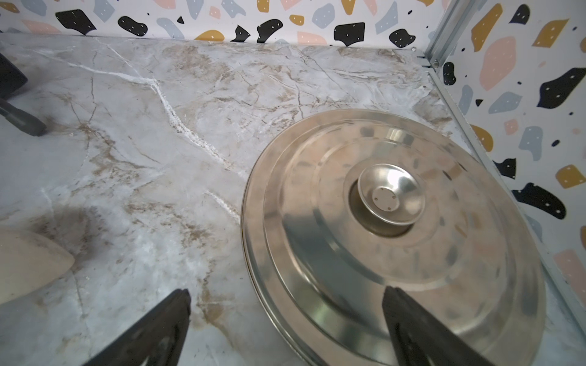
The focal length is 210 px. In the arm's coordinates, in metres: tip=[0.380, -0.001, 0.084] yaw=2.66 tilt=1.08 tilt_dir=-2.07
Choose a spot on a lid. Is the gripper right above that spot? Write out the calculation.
Lid: pixel (373, 207)
Spot straight below the gripper: (286, 313)
Gap right in the picture: about 0.071 m
Gap up in the picture: about 0.070 m
Picture right, in the arm's axes = (cos(yaw), sin(yaw)) = (cos(2.66), sin(2.66)) = (-0.886, 0.463)
Picture up, in the arm's axes = (-sin(yaw), cos(yaw)) = (-0.463, -0.886)
Move = gap right * picture right + gap up * picture up = 0.071 * (-0.886, 0.463) + 0.070 * (-0.463, -0.886) = (-0.095, -0.029) m
Goal = tip + move = (0.380, -0.001) + (-0.095, -0.029) = (0.285, -0.030) m
Length of the move = sqrt((-0.095)^2 + (-0.029)^2) = 0.099 m
Lined up (within 0.02 m)? 0.099 >= 0.02, so no
